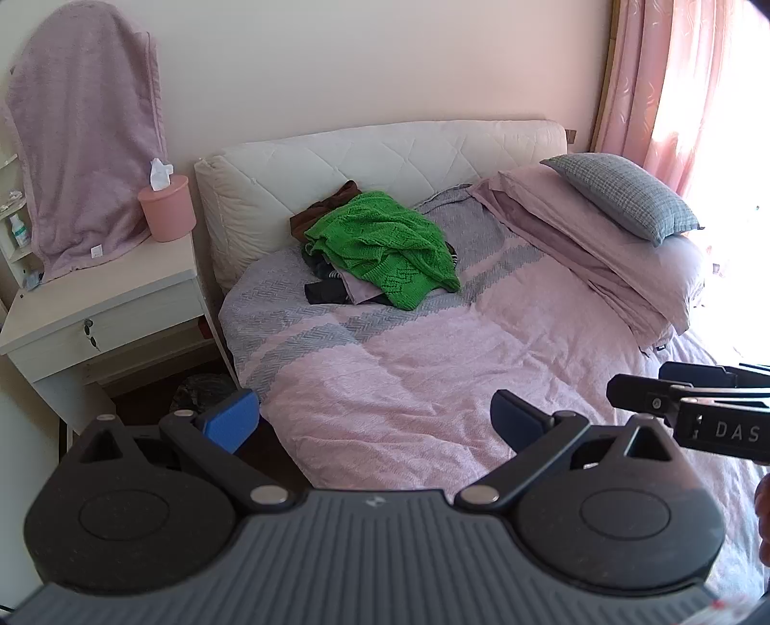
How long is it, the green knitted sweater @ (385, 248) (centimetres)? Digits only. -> 33.0
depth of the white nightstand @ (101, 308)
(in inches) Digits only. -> 21.0
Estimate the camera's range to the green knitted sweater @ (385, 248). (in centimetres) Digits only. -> 69.7
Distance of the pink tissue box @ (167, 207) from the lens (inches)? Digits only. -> 24.1
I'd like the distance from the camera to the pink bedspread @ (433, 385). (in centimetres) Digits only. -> 62.0
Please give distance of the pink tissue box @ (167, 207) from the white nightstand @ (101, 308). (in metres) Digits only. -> 0.239
